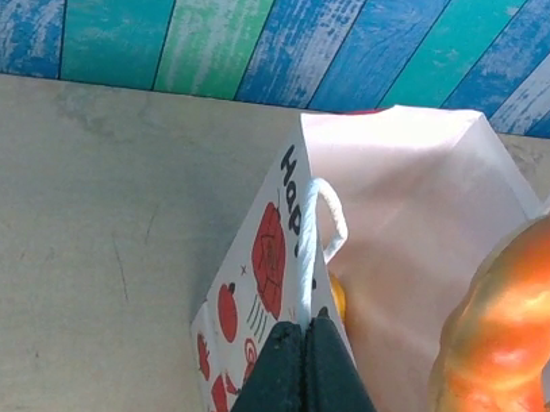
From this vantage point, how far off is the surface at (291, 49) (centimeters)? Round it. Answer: 57 cm
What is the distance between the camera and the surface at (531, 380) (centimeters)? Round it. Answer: 16 cm
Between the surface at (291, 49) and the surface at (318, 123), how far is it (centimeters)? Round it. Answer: 36 cm
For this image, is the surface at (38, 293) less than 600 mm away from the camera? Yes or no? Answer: Yes
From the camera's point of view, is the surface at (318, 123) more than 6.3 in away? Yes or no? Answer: Yes
